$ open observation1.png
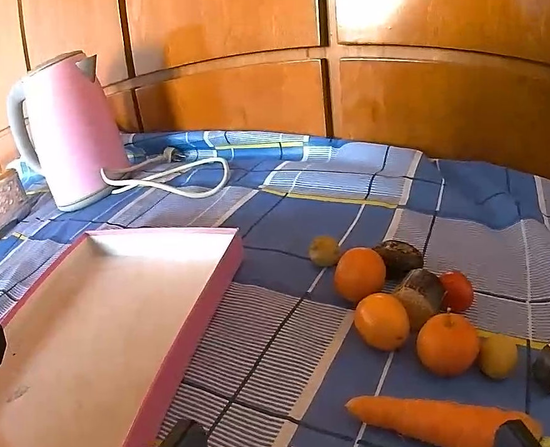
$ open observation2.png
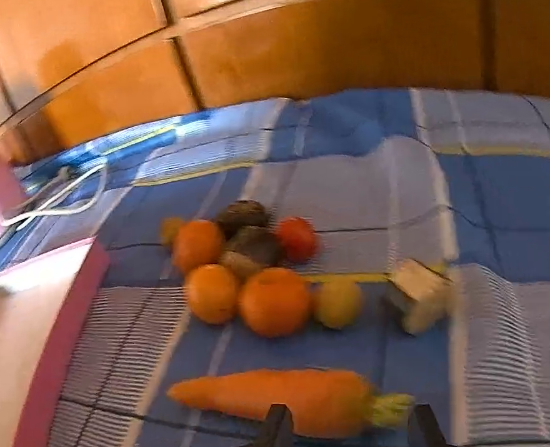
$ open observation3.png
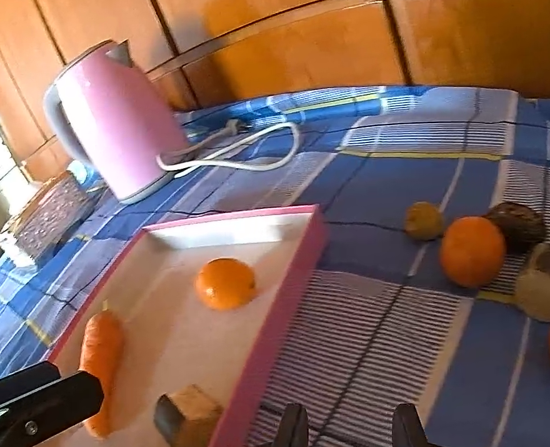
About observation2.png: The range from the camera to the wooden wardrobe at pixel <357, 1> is 15.7in.
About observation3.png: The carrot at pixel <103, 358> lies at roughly 9.4in from the camera.
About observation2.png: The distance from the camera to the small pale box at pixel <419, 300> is 6.5in.
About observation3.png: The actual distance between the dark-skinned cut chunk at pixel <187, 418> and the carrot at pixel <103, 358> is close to 4.5in.
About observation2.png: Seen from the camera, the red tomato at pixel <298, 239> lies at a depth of 9.6in.
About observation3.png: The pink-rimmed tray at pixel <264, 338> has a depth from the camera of 7.6in.
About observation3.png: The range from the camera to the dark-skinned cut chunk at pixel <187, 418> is 6.3in.
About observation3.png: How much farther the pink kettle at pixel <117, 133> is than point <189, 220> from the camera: 6.8in.
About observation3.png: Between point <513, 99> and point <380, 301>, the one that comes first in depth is point <380, 301>.
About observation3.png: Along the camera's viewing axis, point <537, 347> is 5.9in out.
